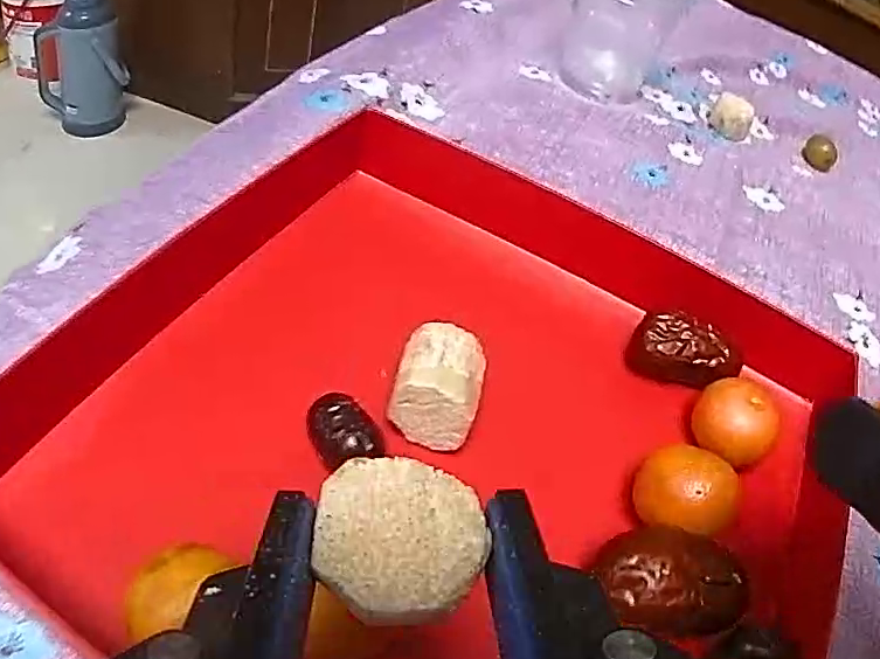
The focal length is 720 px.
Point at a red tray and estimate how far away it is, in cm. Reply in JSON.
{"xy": [171, 344], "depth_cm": 23.5}
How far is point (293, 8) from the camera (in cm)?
148.0
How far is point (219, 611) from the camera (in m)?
0.087
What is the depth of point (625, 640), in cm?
7.8
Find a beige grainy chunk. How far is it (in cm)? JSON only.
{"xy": [399, 550], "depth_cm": 10.9}
